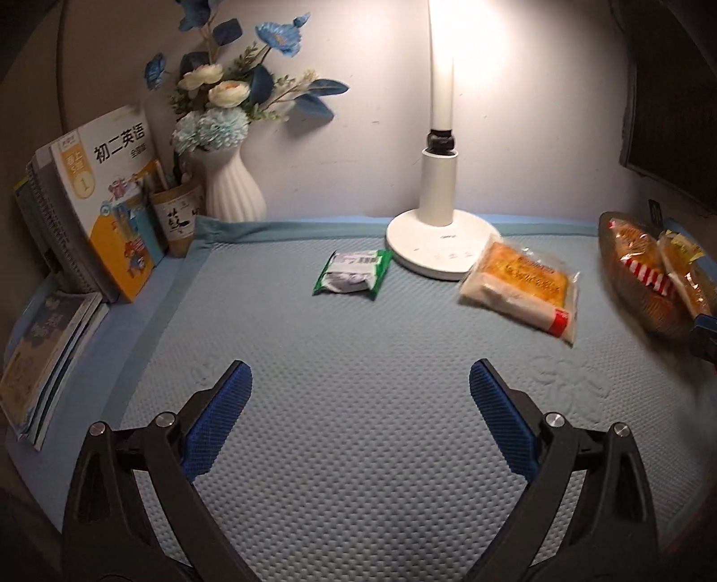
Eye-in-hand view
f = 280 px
If I tell a helper to swap the white vase with the green-white packet located at [347, 271], in which direction would they carry the white vase across the image, left or right?
=> Right.
After turning the image a quarter turn clockwise, would the green-white packet located at [347, 271] sit above or below the white vase?
=> Below.
